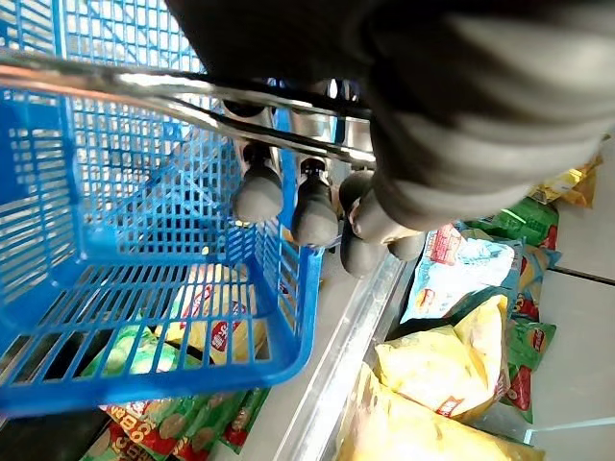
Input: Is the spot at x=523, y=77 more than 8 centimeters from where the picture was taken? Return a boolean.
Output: False
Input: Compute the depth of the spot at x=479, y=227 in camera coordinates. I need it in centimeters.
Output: Depth: 57.1 centimeters.
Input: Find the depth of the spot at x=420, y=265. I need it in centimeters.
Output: Roughly 42.7 centimeters.
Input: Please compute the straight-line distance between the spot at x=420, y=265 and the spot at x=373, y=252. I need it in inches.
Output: Roughly 13.1 inches in a straight line.
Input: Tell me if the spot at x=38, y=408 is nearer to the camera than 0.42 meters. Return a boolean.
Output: True
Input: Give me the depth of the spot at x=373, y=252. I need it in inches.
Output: Estimated at 4.8 inches.
